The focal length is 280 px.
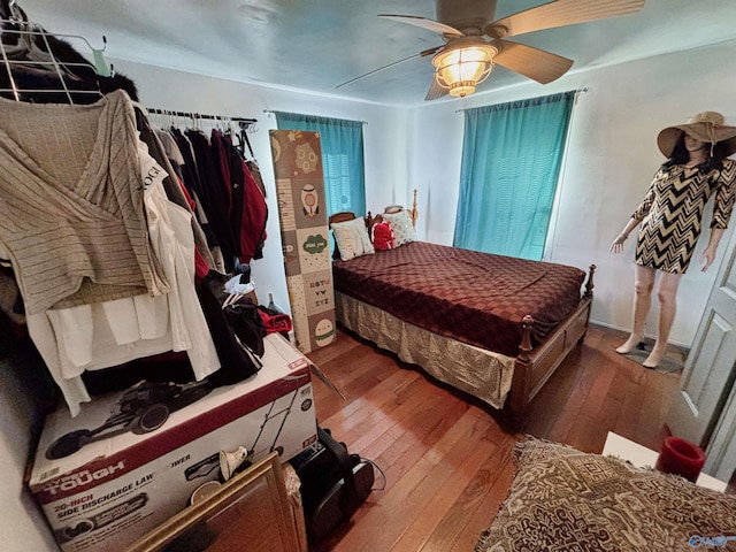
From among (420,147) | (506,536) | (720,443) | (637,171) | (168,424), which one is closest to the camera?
(506,536)

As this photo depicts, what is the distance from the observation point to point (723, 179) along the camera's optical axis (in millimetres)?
1863

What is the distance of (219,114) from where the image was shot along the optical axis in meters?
2.43

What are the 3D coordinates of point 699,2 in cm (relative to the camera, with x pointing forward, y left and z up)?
(146, -171, 140)

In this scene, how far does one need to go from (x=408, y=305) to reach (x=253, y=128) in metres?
2.15

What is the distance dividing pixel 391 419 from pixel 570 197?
8.84ft

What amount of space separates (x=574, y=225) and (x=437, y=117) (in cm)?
211

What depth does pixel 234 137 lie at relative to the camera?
2156mm

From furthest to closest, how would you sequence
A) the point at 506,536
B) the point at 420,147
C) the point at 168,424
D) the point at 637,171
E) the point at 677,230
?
1. the point at 420,147
2. the point at 637,171
3. the point at 677,230
4. the point at 168,424
5. the point at 506,536

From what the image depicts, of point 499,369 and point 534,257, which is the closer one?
point 499,369

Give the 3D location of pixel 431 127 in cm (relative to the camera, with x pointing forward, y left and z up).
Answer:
(375, -85, 197)

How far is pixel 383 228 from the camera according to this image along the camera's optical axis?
3270mm

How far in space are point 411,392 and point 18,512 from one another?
1843mm

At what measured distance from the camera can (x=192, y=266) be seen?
0.78m

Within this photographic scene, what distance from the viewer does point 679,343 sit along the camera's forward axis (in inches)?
94.8

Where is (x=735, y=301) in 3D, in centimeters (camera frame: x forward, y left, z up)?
(129, -168, -12)

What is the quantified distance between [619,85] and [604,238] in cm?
129

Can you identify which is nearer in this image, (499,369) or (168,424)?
(168,424)

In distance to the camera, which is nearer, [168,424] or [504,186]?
[168,424]

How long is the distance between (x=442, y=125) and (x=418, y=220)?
1.25m

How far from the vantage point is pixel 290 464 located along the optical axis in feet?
3.84

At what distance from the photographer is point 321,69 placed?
226 centimetres

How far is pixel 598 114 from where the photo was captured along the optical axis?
2.52 metres
